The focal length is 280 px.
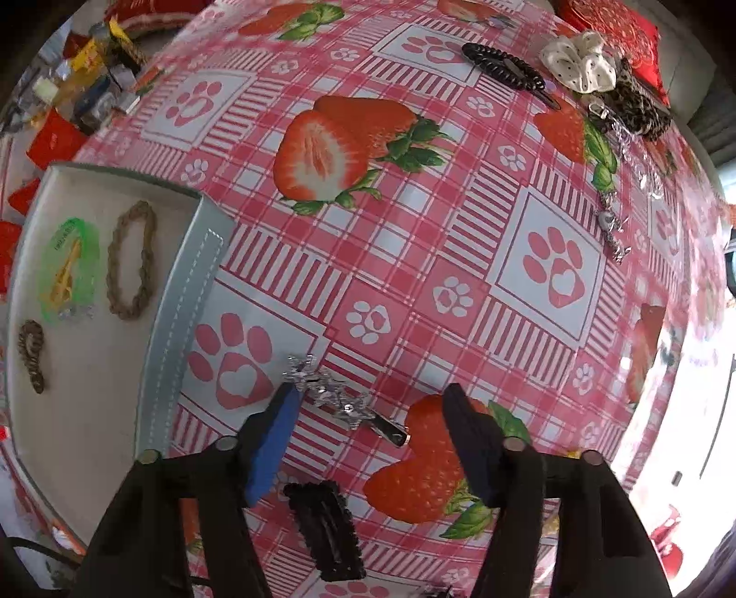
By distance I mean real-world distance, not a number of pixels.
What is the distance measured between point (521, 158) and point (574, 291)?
0.084 m

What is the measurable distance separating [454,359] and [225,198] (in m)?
0.140

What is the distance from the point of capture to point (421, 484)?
0.123m

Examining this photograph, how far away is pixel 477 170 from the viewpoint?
13.1 cm

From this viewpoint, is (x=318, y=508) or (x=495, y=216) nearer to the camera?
(x=318, y=508)

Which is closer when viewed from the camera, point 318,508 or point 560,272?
point 318,508

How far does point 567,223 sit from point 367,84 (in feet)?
0.479

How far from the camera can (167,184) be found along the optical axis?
0.296 feet

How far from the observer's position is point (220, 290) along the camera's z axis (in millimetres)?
122

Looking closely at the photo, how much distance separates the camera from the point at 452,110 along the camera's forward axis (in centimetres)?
13.2

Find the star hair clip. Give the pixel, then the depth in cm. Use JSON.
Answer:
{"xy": [343, 403], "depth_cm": 12.3}

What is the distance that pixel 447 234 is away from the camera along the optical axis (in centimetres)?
12.8

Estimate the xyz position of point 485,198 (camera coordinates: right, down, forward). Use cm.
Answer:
(5.9, -6.1, 13.0)

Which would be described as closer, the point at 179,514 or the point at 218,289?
the point at 179,514

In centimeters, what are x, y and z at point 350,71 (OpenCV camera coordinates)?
(-1.3, -15.4, 13.0)

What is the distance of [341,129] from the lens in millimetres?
128

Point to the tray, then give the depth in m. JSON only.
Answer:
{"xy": [180, 313], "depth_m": 0.100}

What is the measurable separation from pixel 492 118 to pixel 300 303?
158 mm

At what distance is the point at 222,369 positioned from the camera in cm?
12.0
